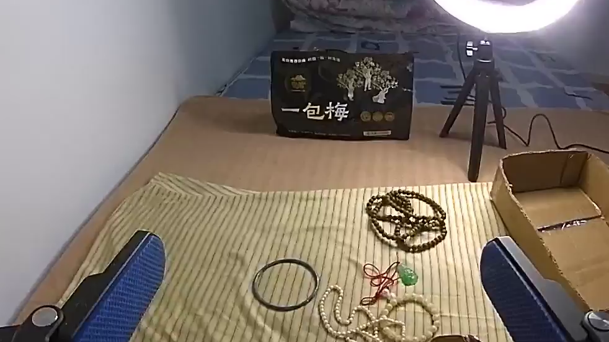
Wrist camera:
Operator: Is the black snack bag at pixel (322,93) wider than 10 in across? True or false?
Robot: False
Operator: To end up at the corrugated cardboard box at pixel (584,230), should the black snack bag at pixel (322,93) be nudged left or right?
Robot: right
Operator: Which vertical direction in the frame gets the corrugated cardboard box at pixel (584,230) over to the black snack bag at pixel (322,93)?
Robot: up
